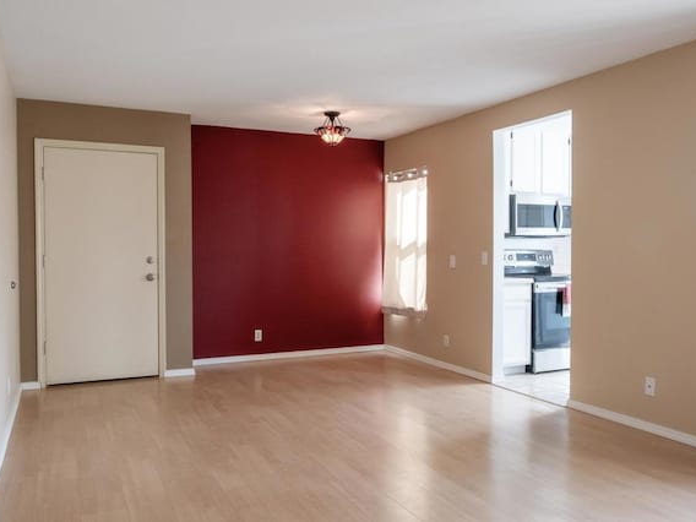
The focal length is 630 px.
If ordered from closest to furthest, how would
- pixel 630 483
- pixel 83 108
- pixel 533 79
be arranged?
pixel 630 483 < pixel 533 79 < pixel 83 108

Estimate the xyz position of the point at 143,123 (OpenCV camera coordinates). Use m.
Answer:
(-1.83, -1.23, 5.71)

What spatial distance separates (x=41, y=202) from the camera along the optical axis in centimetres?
537

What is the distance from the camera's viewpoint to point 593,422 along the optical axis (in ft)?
14.1

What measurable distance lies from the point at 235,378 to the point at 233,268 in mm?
1268

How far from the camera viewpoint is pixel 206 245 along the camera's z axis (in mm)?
6472

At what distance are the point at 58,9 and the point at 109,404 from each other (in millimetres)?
2853

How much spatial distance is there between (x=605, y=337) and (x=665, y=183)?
1131 mm

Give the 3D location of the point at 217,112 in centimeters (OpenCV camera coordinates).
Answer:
(-118, -135, 578)

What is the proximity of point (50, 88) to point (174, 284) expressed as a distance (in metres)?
1.93

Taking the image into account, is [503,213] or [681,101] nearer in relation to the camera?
[681,101]

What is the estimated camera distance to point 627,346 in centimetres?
422

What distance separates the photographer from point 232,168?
21.5 ft

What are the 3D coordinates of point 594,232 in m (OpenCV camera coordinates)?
(1.76, -0.20, 4.49)

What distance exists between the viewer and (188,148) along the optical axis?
588 centimetres

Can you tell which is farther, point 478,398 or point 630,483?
point 478,398

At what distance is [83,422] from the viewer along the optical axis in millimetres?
4376

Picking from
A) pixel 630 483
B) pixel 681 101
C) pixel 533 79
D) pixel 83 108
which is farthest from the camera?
pixel 83 108

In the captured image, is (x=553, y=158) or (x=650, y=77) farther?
(x=553, y=158)

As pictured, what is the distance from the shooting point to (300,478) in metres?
3.30

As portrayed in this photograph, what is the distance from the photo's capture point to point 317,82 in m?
4.75

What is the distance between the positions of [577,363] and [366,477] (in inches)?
82.3

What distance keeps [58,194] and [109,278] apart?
0.83 m
